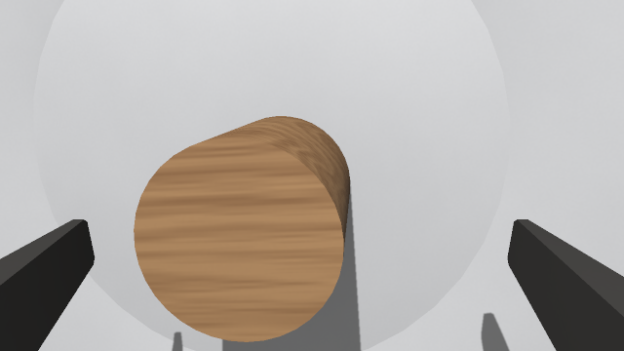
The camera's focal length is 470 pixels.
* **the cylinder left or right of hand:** Left.
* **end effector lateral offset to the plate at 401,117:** Right: 2.9 cm.
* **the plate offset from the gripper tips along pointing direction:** 4.8 cm.
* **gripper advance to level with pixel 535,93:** 4.3 cm.
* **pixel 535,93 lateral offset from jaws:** Right: 6.6 cm.
